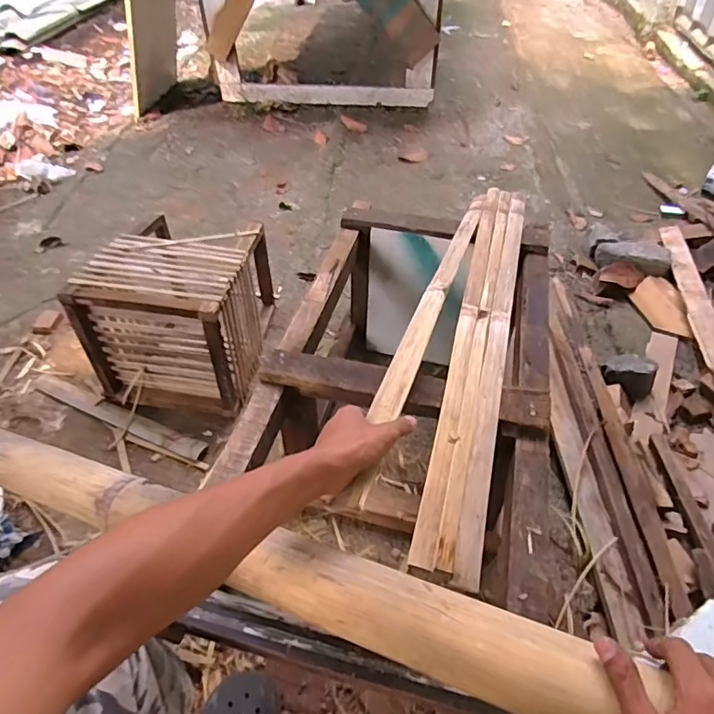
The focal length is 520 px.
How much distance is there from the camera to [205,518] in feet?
1.179

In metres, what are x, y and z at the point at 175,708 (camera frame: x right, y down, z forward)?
(-0.208, 0.403, 0.596)

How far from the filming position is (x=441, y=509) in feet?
1.929

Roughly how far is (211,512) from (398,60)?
7.485ft

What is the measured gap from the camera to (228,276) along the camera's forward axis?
102.3 cm

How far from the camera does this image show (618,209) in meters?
1.710

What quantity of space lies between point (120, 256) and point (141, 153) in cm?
123.4

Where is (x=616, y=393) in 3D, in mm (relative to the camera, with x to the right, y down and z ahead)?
(551, 78, 1104)

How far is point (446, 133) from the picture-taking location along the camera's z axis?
2.190 meters

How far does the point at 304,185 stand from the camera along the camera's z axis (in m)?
1.885

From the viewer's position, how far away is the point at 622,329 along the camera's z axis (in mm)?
1323

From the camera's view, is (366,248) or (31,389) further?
(31,389)

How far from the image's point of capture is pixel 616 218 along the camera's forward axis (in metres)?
1.655

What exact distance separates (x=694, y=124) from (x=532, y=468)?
2.110m

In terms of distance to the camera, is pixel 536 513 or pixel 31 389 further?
pixel 31 389

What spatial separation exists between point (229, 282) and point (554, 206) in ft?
4.055

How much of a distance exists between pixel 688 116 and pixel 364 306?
73.37 inches

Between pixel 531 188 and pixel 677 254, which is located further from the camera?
pixel 531 188

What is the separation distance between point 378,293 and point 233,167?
1.146 m

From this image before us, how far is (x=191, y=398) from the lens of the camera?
1.146 m

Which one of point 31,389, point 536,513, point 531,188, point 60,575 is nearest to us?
point 60,575

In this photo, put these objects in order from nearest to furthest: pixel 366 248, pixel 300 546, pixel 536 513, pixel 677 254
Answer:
pixel 300 546
pixel 536 513
pixel 366 248
pixel 677 254

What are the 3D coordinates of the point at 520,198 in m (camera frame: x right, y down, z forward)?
(0.339, -0.328, 1.078)
